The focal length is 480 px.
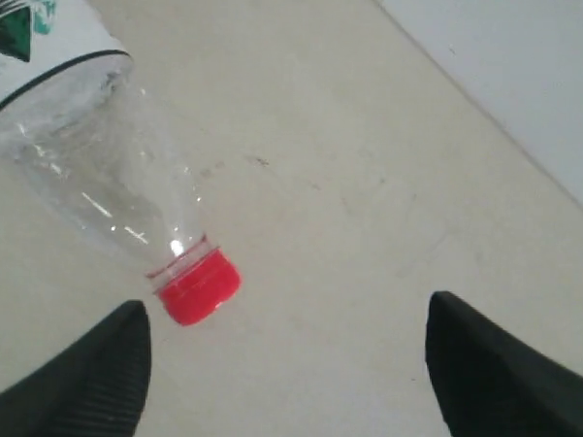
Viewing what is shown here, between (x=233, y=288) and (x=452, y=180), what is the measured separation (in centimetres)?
13.9

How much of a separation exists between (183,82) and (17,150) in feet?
0.255

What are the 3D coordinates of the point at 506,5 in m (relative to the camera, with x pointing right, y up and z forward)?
(0.104, 0.103, 0.230)

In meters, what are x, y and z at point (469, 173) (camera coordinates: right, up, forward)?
(0.104, 0.026, 0.278)

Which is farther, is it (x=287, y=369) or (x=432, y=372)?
(x=287, y=369)

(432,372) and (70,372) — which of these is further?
(432,372)

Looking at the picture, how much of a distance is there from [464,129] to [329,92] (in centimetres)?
8.6

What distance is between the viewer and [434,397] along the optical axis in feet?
0.839

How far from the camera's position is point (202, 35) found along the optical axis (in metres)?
0.232

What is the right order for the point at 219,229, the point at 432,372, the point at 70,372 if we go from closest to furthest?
the point at 70,372 < the point at 432,372 < the point at 219,229

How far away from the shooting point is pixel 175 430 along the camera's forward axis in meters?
0.217

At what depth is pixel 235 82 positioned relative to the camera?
0.236 meters

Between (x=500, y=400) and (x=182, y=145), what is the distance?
179mm

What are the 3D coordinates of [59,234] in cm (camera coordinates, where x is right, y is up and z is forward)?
(-10.0, -0.7, 20.8)

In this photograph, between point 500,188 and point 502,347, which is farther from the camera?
point 500,188

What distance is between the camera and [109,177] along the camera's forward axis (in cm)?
21.5

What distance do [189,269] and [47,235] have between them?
62 millimetres

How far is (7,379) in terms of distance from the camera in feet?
0.655

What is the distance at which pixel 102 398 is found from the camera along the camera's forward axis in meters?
0.088

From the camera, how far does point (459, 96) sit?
28.0 centimetres

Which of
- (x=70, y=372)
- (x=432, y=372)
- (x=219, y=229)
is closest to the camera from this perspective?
(x=70, y=372)

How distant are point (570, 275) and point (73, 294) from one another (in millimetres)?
276

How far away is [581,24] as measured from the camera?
0.707 ft
